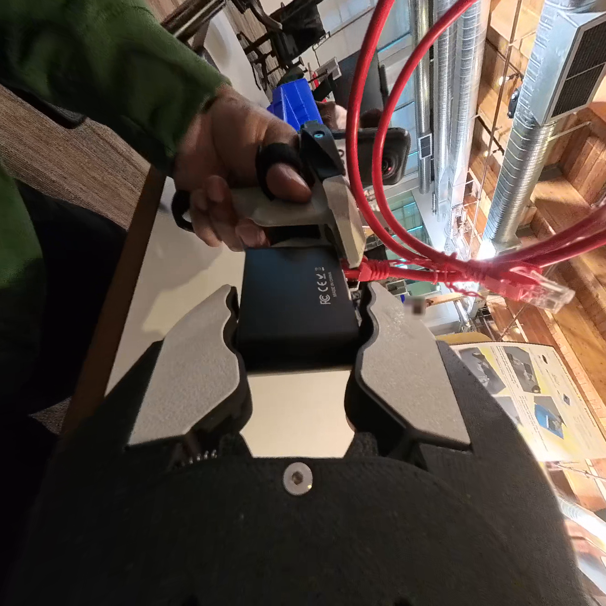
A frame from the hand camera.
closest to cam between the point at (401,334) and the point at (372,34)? The point at (401,334)
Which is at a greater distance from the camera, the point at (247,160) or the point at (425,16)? The point at (425,16)
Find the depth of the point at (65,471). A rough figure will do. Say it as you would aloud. Five centimetres
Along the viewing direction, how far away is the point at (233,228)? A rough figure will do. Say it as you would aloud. Nineteen centimetres
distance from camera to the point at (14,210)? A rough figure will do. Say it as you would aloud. Nineteen centimetres
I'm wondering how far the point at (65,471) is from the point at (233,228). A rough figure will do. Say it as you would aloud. Sixteen centimetres
